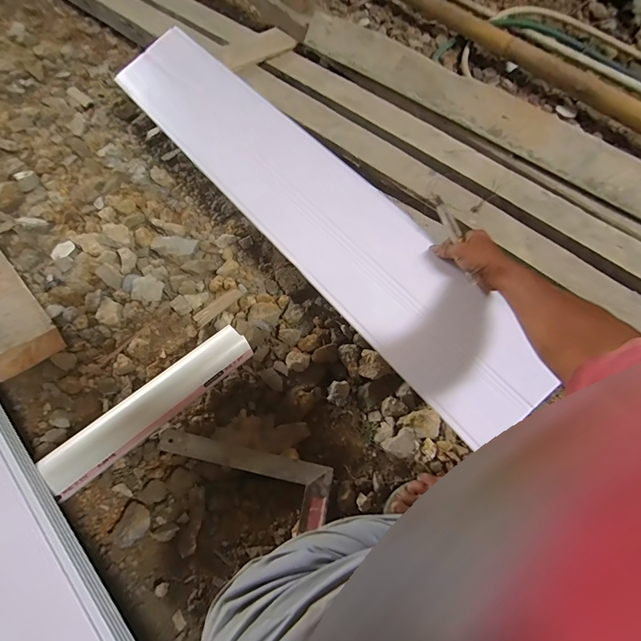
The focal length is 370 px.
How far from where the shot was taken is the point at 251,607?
393 millimetres

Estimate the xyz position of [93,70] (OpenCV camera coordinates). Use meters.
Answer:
(-0.762, -0.840, 1.234)

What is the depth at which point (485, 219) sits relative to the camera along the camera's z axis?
2.578 feet

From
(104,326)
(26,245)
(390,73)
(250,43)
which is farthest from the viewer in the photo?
(250,43)

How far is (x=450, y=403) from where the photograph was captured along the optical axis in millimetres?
578

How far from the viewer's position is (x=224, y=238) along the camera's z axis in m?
0.87

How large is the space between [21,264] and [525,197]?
1.19m

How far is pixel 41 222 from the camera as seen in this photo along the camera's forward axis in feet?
3.03

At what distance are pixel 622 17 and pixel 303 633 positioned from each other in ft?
6.87

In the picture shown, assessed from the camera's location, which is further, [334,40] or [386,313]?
[334,40]

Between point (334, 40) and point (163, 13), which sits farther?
point (163, 13)

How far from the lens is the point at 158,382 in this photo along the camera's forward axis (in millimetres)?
636

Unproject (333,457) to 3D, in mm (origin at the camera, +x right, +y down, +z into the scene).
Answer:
(24, 256, 688)

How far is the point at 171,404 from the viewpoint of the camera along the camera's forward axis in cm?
63.7

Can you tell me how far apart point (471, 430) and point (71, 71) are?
1.61 metres

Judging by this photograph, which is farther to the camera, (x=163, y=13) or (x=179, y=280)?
(x=163, y=13)

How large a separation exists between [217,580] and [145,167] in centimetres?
98.0

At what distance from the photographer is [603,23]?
1.36 meters

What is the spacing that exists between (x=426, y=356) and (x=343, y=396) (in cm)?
19.3

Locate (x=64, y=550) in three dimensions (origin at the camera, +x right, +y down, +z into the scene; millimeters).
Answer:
(-347, 312, 498)

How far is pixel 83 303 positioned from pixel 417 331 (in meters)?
0.72

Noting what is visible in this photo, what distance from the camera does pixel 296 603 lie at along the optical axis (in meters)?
0.38

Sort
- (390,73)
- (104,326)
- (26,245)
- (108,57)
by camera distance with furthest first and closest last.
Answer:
(108,57)
(390,73)
(26,245)
(104,326)
